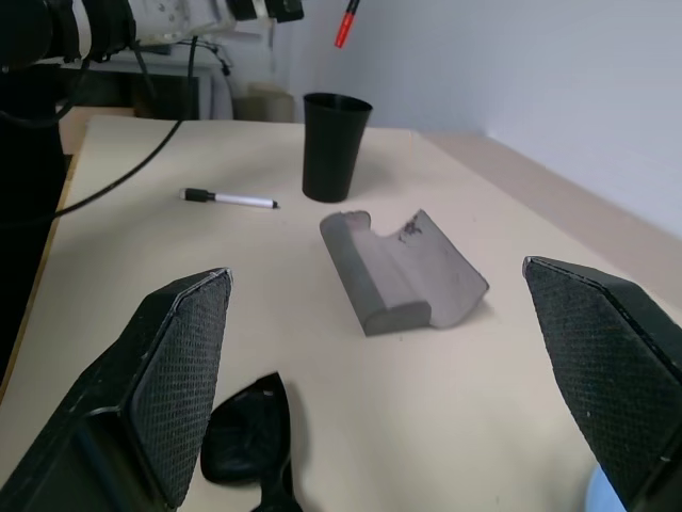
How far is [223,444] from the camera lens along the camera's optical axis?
0.241m

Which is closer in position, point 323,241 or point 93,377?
point 93,377

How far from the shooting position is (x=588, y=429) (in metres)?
0.076

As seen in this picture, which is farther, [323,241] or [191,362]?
[323,241]

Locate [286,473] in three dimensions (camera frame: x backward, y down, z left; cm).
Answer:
(-23.1, 12.1, 2.8)

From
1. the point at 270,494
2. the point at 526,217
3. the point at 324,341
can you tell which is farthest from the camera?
the point at 526,217

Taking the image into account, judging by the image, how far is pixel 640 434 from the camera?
0.064 metres

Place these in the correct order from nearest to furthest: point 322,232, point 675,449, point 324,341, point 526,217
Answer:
point 675,449 → point 324,341 → point 322,232 → point 526,217

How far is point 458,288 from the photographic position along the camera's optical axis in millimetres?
405

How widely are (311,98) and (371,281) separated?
0.281 metres

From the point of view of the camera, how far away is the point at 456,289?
40.3cm

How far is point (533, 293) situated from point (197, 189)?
0.446 m

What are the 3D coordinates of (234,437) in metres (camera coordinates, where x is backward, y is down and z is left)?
(-0.244, 0.107, 0.060)

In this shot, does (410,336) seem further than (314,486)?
Yes

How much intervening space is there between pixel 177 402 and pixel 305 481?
0.195m

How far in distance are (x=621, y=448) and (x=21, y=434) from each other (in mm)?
293

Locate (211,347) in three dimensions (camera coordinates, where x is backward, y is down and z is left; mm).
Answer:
(-86, 19, 26)

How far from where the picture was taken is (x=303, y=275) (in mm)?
395

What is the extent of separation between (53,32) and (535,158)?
78.0 centimetres

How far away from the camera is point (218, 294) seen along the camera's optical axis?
0.310 feet

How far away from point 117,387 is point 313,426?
0.735 ft

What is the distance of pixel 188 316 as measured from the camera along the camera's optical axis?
7.6 centimetres

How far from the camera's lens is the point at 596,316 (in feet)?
0.242
